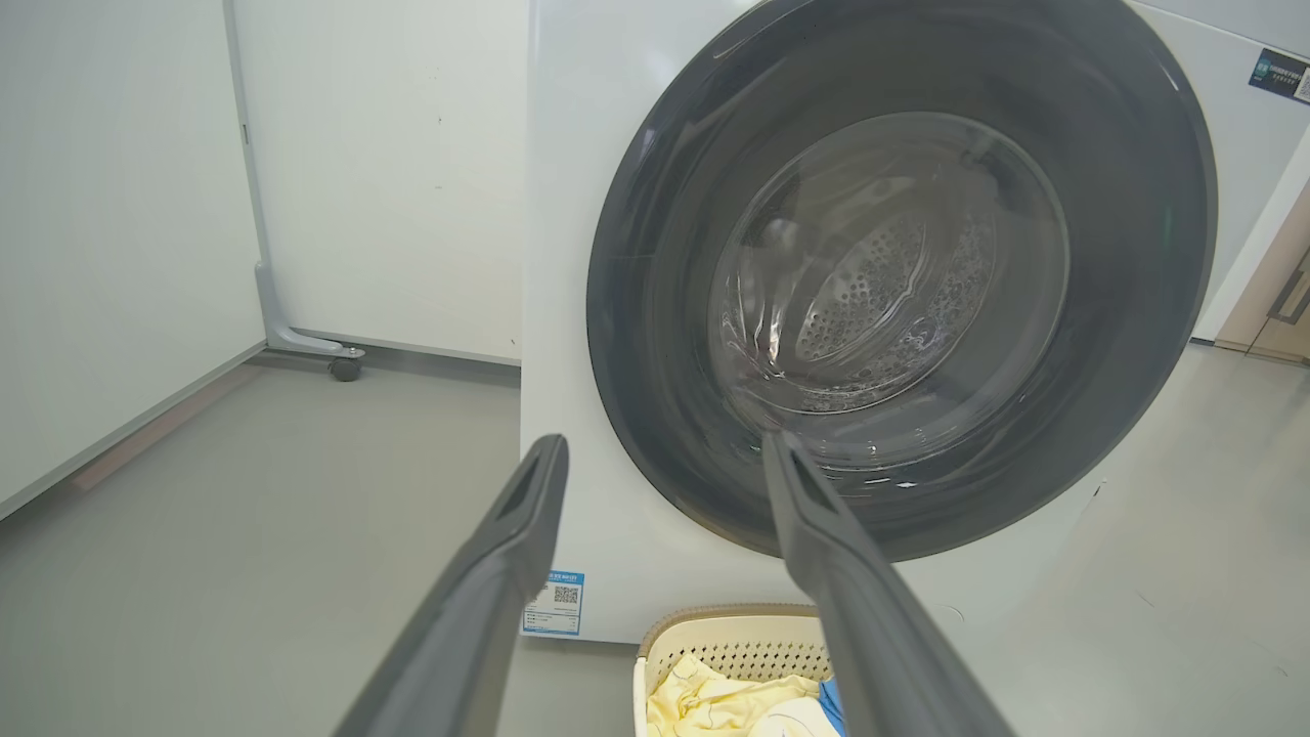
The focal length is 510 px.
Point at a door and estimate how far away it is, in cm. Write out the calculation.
Pixel: (1126, 338)
Edge pixels: (587, 280), (1207, 280)
Apparent span = 1207 - 587 = 620 px
Physical span ≈ 39.6 cm
Depth = focal length * physical span / apparent span = 510 * 39.6 / 620 = 32.6 cm
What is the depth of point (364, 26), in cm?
77.1
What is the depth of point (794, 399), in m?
0.43
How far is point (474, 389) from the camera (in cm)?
102.8
